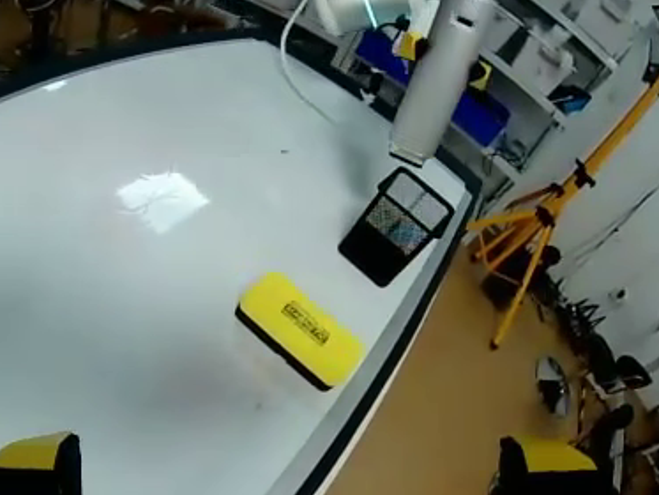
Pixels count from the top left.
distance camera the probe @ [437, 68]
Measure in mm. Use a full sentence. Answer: Looking through the camera, the probe @ [437, 68] is about 297 mm away.
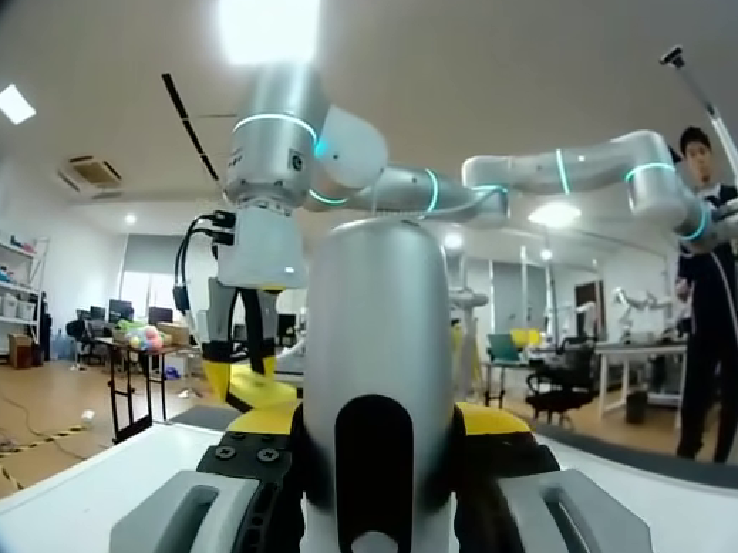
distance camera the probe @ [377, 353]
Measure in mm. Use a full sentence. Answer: Looking through the camera, the probe @ [377, 353] is about 79 mm away.
